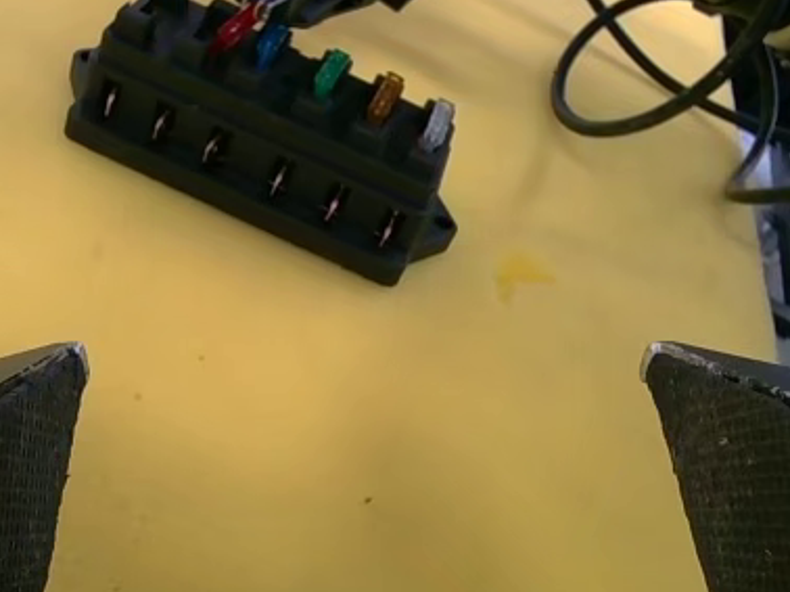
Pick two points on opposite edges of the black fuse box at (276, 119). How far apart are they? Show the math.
True size ≈ 4.5 cm
Opposite edges: (232, 215), (305, 57)
Apparent size = √((305 − 232)² + (215 − 57)²) = 174 px
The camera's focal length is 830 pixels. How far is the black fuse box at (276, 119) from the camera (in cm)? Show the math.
Distance = focal length × true size / apparent size = 830 × 4.5 / 174 = 21.5 cm
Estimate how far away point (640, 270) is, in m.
0.269
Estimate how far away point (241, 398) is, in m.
0.182
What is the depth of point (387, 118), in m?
0.210
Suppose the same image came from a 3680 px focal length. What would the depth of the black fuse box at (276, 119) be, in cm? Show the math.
Distance = focal length × true size / apparent size = 3680 × 4.5 / 174 = 95.2 cm
